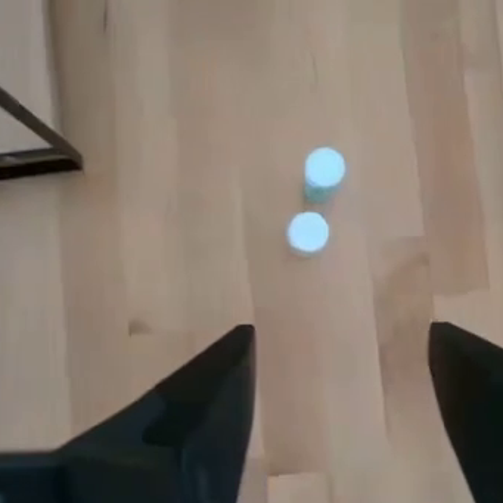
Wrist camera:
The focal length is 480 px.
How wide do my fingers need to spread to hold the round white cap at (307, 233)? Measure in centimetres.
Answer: 2.6 centimetres
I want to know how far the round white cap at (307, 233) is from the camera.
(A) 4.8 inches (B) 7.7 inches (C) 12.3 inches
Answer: C
